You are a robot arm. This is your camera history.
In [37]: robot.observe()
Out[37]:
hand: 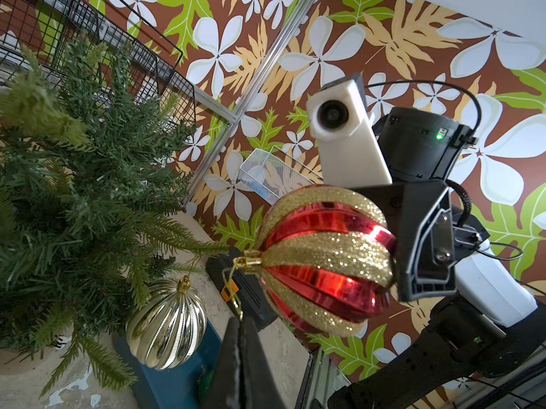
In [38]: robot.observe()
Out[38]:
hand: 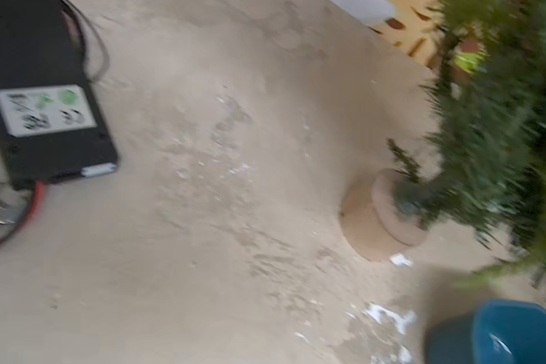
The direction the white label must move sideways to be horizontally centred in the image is right.
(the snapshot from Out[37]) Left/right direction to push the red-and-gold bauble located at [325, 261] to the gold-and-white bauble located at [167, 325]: left.
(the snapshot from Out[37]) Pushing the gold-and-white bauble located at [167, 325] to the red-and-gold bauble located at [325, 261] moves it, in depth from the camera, closer
